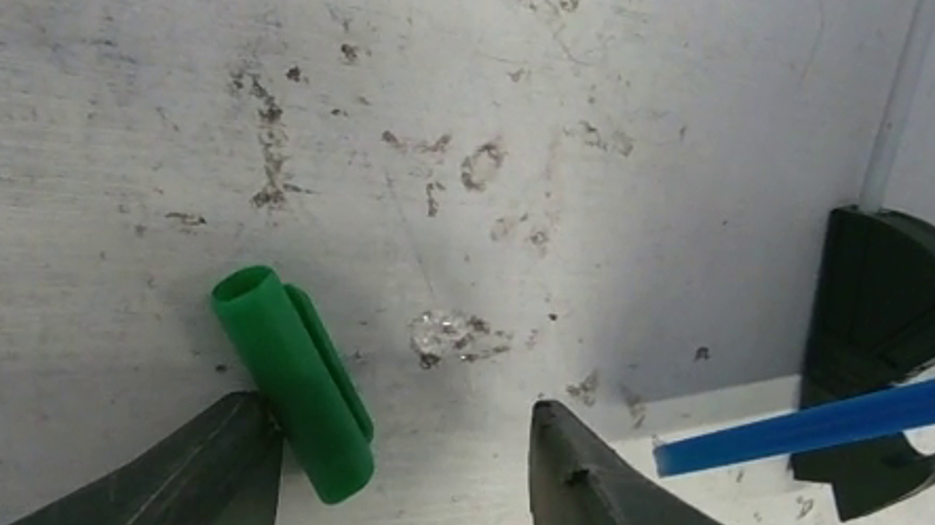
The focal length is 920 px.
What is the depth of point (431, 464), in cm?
17.6
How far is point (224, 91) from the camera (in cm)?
13.4
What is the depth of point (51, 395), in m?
0.135
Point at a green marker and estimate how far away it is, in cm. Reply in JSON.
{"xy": [266, 315], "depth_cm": 13.8}
